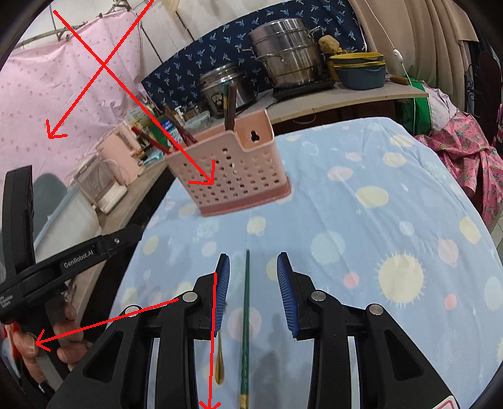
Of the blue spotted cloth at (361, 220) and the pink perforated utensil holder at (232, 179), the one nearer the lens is the blue spotted cloth.
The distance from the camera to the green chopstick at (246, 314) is 21.5 cm.
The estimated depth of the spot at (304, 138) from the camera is 46.6 cm.
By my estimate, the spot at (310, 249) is 24.6 cm from the camera.
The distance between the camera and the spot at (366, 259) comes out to 20.1 cm.
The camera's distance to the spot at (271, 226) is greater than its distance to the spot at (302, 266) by 6.8 cm.
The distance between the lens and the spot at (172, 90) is 106.6 cm.
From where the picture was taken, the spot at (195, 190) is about 34.5 cm away.
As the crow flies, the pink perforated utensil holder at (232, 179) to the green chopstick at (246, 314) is 20.9 cm.
